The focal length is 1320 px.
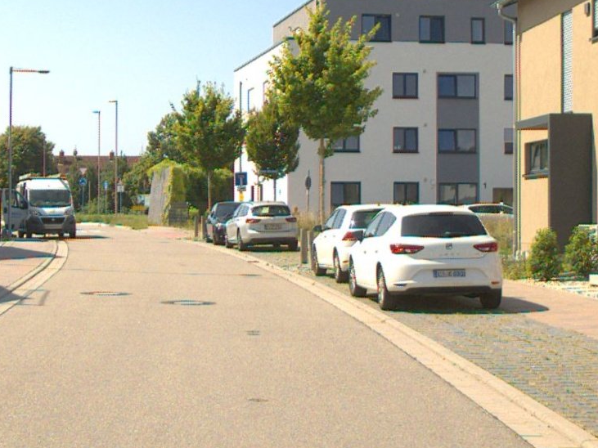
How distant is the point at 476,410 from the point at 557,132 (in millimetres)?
19213

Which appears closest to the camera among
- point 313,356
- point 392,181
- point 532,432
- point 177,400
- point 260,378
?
point 532,432

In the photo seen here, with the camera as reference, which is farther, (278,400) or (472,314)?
(472,314)

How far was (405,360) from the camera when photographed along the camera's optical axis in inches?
523

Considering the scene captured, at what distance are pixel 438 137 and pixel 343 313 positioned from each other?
181 ft

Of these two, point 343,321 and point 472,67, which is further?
point 472,67

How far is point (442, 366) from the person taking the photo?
13.1 meters

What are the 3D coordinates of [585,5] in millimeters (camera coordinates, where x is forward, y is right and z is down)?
(28932, 6130, -4496)

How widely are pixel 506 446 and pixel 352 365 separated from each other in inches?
163

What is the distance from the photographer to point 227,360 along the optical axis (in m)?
13.0

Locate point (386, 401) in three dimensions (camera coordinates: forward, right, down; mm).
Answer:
(10617, 691, 1345)

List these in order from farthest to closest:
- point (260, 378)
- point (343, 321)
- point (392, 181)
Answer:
point (392, 181) > point (343, 321) > point (260, 378)

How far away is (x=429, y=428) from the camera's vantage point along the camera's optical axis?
30.4 ft

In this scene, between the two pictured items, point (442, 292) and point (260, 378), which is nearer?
point (260, 378)

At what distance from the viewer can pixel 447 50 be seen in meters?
73.1

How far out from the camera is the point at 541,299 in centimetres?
2042

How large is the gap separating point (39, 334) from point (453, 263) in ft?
21.5

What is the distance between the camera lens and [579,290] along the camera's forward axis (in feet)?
72.8

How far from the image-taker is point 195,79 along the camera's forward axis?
54389 mm

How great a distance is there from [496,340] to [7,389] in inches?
252

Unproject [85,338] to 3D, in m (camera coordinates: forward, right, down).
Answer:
(14.48, -2.36, 1.21)

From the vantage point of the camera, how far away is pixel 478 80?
2897 inches

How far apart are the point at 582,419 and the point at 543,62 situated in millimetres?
23095
